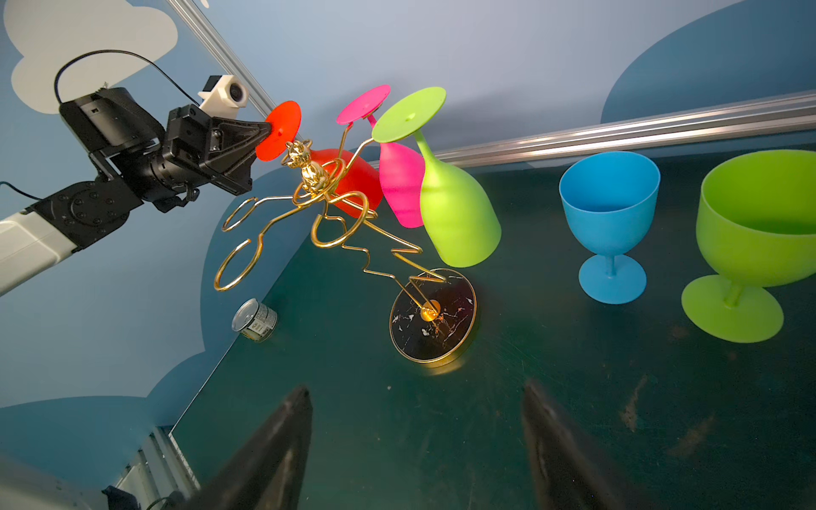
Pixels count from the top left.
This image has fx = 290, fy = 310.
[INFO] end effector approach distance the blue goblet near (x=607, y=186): 25.2cm.
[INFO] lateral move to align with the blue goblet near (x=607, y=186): Right: 23.0cm.
